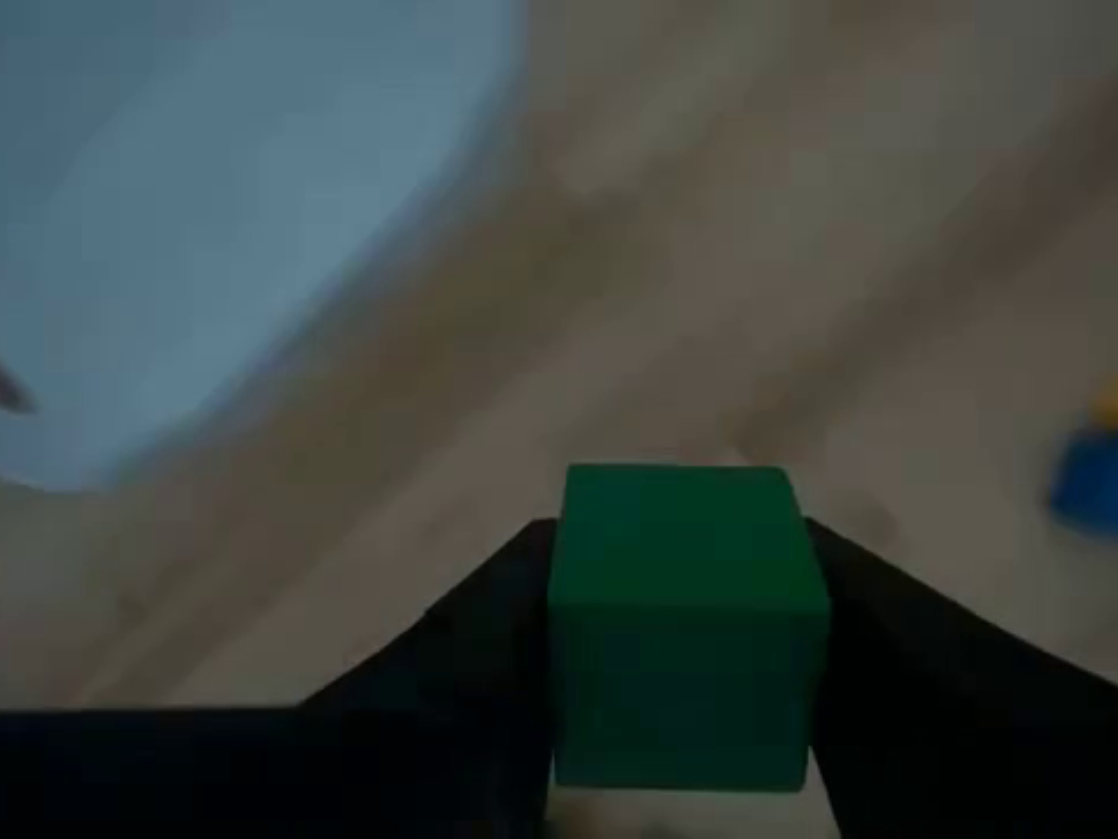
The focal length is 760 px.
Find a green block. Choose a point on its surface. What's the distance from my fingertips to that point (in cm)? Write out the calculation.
Where the fingertips would meet: at (678, 559), depth: about 11.0 cm
Green block: at (688, 604), depth: about 7.9 cm
Forward = object depth - fingertip depth = 7.9 - 11.0 = -3.1 cm
Right of the fingertips: about -0.2 cm
Down from the fingertips: about -0.1 cm
Total distance = sqrt(forward^2 + right^2 + down^2) = sqrt((-3.1)^2 + (-0.2)^2 + (-0.1)^2) = 3.1 cm
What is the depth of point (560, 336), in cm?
27.8
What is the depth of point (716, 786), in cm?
8.7
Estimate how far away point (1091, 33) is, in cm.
26.5
